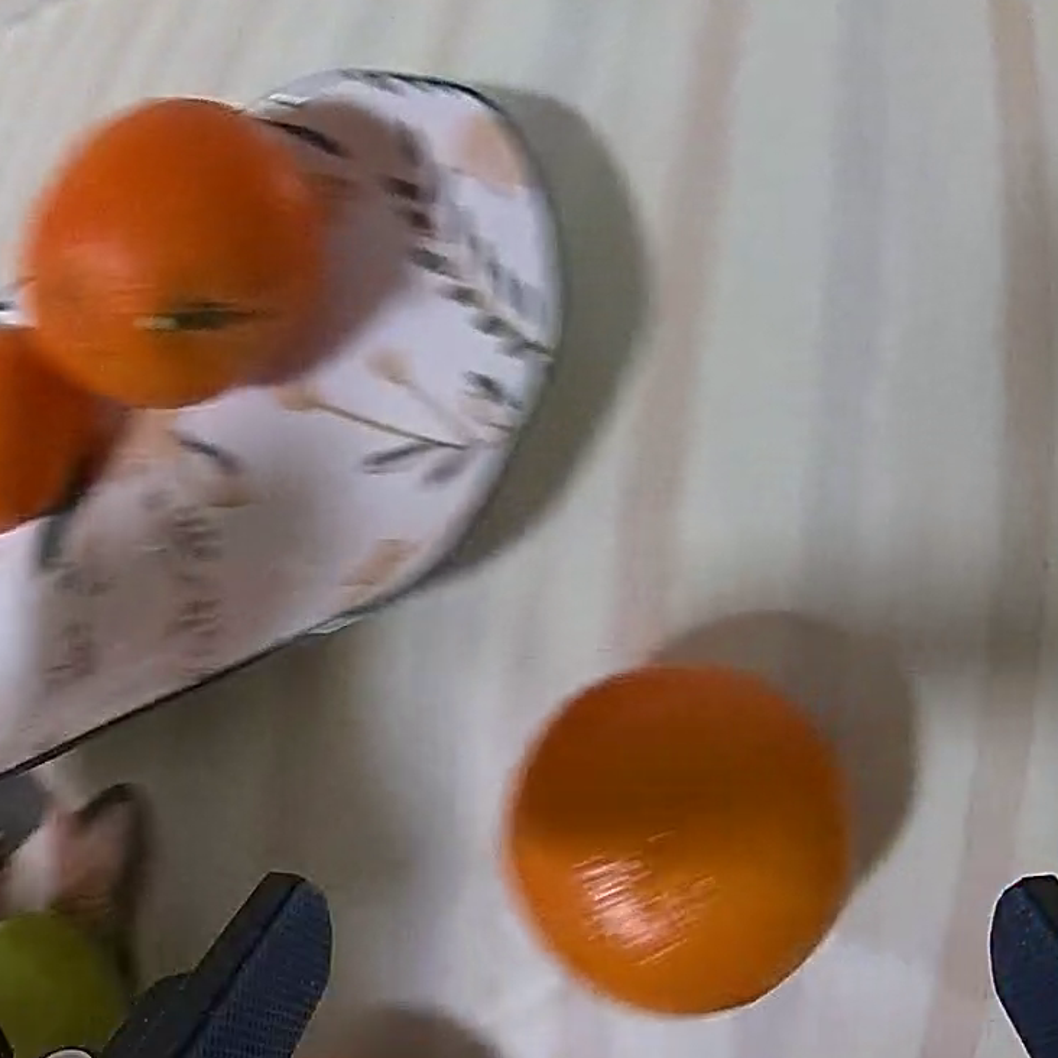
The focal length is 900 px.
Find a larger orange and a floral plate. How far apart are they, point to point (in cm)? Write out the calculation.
Larger orange: at (675, 841), depth ≈ 14.4 cm
Floral plate: at (242, 522), depth ≈ 21.4 cm
Offset across the image ≈ 12.8 cm
Depth offset = 21.4 - 14.4 = 7.0 cm
Distance = sqrt(offset across the image^2 + depth offset^2) = sqrt(12.8^2 + 7.0^2) = 14.6 cm
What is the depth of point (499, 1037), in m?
0.195
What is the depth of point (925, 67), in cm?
19.3
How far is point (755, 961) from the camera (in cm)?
14.5
